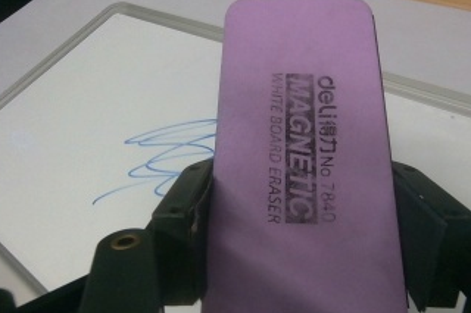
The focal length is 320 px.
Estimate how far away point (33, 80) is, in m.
0.312
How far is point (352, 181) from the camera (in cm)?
8.4
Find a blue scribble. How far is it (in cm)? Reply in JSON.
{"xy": [183, 141], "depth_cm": 23.9}
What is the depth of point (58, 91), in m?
0.298
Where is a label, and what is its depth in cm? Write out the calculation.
Position in the image: (303, 108)
Endpoints: (270, 149), (336, 149)
Apparent size = 336 - 270 = 66 px
Physical size ≈ 1.8 cm
Distance from the camera = focal length · physical size / apparent size = 320 · 1.8 / 66 = 8.7 cm
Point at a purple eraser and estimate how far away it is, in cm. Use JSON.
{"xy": [306, 284], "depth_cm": 7.8}
